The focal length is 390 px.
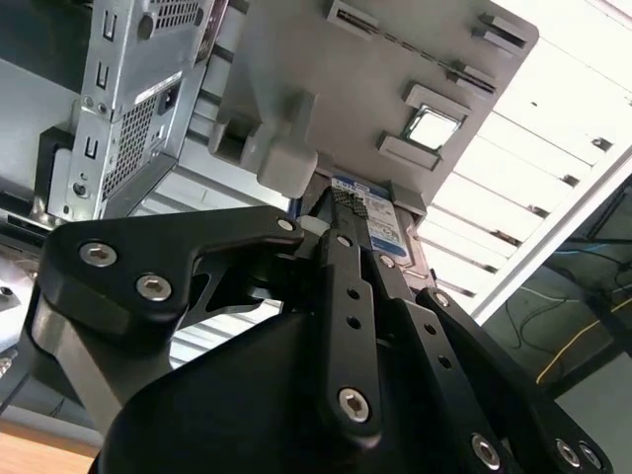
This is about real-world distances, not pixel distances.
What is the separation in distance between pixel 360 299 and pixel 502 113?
0.32m

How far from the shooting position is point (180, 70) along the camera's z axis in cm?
25.7

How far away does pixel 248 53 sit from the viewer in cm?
32.2

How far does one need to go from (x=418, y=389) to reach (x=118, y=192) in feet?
0.89

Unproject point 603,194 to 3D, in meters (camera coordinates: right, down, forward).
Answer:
(0.283, -0.040, 0.379)

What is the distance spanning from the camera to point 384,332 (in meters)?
0.10

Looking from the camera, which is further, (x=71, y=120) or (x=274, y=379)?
(x=71, y=120)

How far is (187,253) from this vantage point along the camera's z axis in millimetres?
84

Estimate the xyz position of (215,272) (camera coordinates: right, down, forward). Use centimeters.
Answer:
(-2.5, 0.9, 9.9)

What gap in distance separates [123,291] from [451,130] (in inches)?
12.68

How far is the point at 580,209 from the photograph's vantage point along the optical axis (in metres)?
0.39

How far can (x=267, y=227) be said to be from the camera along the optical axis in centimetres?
10.9

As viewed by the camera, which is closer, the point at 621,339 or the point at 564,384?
the point at 621,339

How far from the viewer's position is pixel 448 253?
42.6 centimetres

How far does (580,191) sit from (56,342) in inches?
17.34

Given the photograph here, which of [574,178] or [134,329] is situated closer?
[134,329]

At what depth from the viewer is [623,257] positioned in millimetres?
1360
